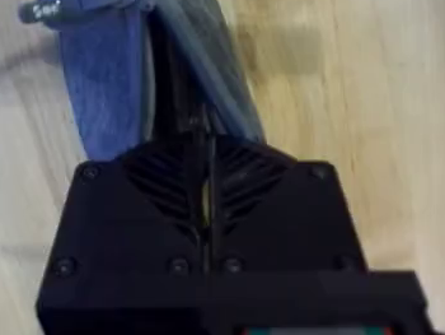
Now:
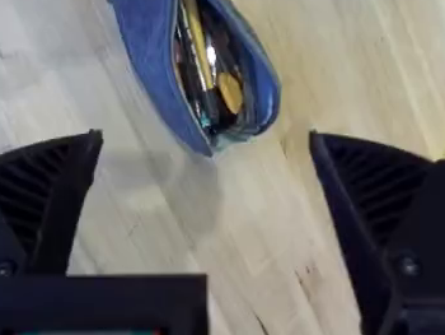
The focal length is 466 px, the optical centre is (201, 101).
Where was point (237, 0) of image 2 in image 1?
[274, 34]
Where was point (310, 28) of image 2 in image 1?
[391, 97]
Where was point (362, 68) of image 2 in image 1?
out of view
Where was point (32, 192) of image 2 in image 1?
on the gripper
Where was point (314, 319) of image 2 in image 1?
out of view
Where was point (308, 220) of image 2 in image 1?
out of view
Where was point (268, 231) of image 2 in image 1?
out of view
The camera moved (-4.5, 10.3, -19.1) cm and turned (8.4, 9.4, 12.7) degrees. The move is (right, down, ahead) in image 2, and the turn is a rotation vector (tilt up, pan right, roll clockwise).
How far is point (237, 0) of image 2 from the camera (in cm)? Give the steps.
Match in image 1: (274, 34)
Lens distortion: small
Corrected for the turn = (274, 34) rotated by (-8.4, -9.4, -12.7) degrees = (188, 97)
Parallax in y = 97 − 0 = 97 px
Pixels from centre = 97 − 101 = -4 px
Depth = (focal length × move down − pixels from centre × move ahead) ÷ parallax = (466 × 10.3 − (-4) × (-19.1)) ÷ 97 = (4799.8 − 76.4) ÷ 97 = 4723.4 ÷ 97 = 48.7 cm
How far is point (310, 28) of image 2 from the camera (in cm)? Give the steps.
Match in image 1: (391, 97)
Lens distortion: small
Corrected for the turn = (391, 97) rotated by (-8.4, -9.4, -12.7) degrees = (310, 132)
Parallax in y = 132 − 28 = 104 px
Pixels from centre = 132 − 101 = 31 px
Depth = (focal length × move down − pixels from centre × move ahead) ÷ parallax = (466 × 10.3 − 31 × (-19.1)) ÷ 104 = (4799.8 − (-592.1)) ÷ 104 = 5391.9 ÷ 104 = 51.8 cm
